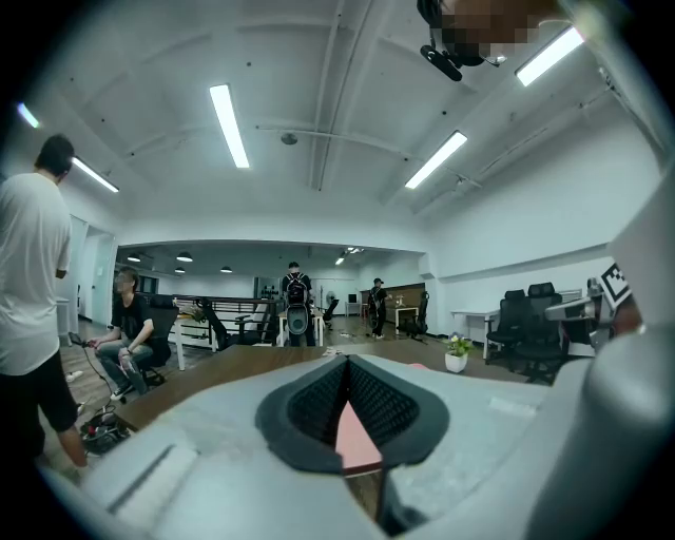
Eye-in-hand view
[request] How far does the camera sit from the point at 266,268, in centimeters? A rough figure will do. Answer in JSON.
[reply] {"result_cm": 494}
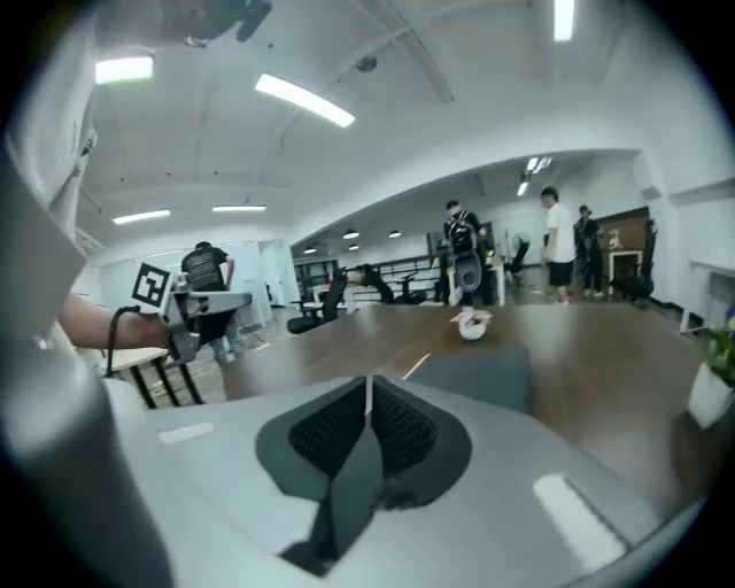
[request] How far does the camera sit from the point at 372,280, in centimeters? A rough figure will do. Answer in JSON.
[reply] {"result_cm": 230}
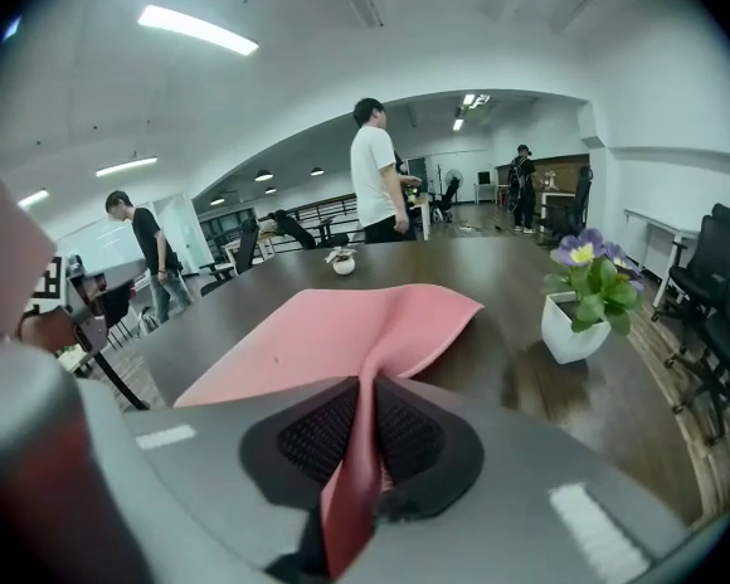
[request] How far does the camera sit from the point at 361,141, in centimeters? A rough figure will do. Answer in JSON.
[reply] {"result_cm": 98}
